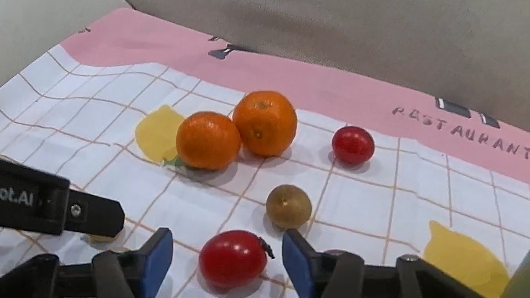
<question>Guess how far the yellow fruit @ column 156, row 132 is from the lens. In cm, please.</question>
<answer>The yellow fruit @ column 156, row 132 appears at a camera distance of 27 cm.</answer>
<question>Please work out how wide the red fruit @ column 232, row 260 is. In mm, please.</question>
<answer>From the image, the width of the red fruit @ column 232, row 260 is estimated at 35 mm.</answer>
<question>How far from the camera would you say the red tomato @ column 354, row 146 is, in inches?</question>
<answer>The distance from the camera to the red tomato @ column 354, row 146 is 9 in.</answer>
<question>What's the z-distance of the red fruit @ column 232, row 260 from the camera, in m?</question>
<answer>Relative to the camera, the red fruit @ column 232, row 260 sits at a depth of 0.16 m.</answer>
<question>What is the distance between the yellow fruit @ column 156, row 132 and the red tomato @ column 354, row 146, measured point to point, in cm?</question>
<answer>The vector from the yellow fruit @ column 156, row 132 to the red tomato @ column 354, row 146 has a length of 15 cm.</answer>
